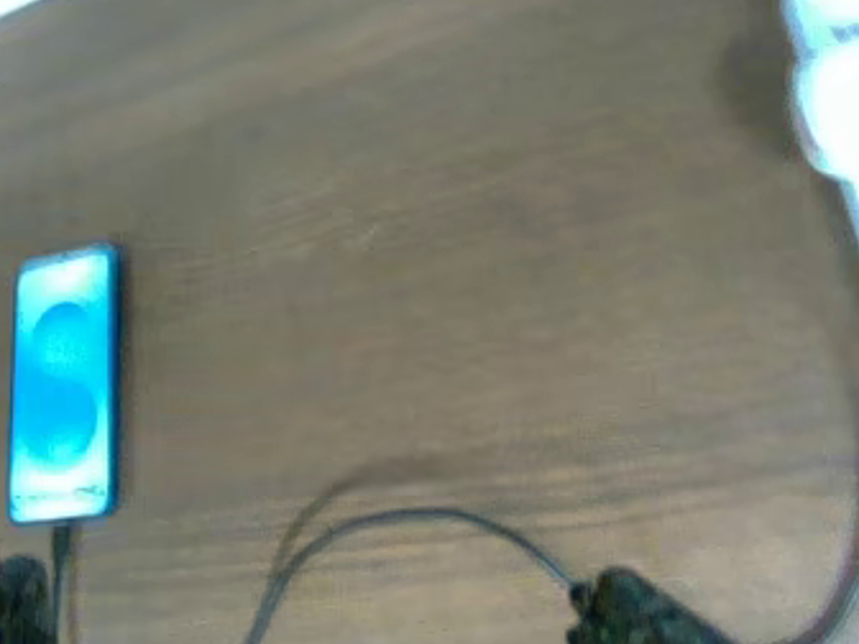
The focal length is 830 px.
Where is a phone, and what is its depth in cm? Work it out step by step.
Pixel: (62, 394)
Opposite edges: (62, 520), (65, 254)
Apparent size = √((65 - 62)² + (520 - 254)²) = 266 px
Real size ≈ 16.1 cm
Depth = focal length · real size / apparent size = 830 · 16.1 / 266 = 50.2 cm
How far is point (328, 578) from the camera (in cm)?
41.4
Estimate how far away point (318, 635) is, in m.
0.409
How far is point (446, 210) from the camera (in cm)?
44.4
